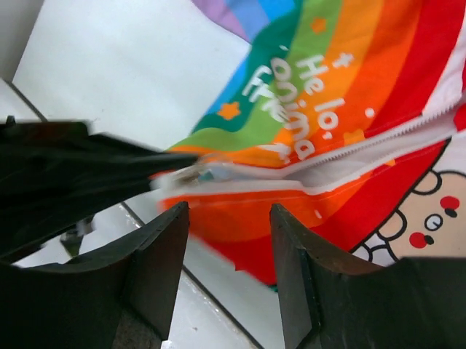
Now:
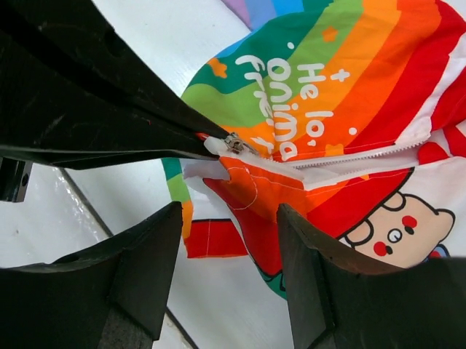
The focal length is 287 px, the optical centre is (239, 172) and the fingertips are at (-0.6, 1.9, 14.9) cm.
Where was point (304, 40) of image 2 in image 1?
[296, 38]
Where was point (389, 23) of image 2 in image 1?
out of view
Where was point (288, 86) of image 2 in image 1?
[292, 84]
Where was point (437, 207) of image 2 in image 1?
out of view
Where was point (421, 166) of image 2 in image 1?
[458, 135]
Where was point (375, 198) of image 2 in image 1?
[404, 184]
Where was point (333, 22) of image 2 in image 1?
[318, 12]
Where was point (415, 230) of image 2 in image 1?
[458, 212]
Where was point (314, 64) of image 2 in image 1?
[312, 57]
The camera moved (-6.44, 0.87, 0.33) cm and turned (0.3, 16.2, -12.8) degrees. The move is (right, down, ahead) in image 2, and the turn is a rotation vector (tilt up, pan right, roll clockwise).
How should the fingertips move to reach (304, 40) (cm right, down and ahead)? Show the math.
Same point in image 1: (296, 38)
Lens distortion: small
Corrected for the turn = (296, 38) rotated by (-0.3, -16.2, 12.8) degrees = (242, 50)
Disparity in x = 242 - 304 = -62 px
Pixels from centre = 242 - 239 = 3 px
Depth = (focal length * move right - pixels from centre * move ahead) / disparity = (287 * (-6.44) - 3 * 0.33) / (-62) = (-1848.28 - 0.99) / (-62) = -1849.27 / (-62) = 29.8 cm
Right of the camera ≈ 6.8 cm
Down from the camera ≈ -13.9 cm
From the fingertips = (right, down, depth) - fingertips = (6.8, -13.9, 29.8) - (-0.6, 1.9, 14.9) = (7.4, -15.8, 14.9) cm
Between the fingers? no
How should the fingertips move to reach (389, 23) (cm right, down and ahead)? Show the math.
Same point in image 1: out of view, so can't triangulate
Estimated depth ≈ 28.3 cm
Right of the camera ≈ 15.0 cm
Down from the camera ≈ -14.9 cm
From the fingertips = (right, down, depth) - fingertips = (15.0, -14.9, 28.3) - (-0.6, 1.9, 14.9) = (15.6, -16.8, 13.4) cm
Between the fingers? no
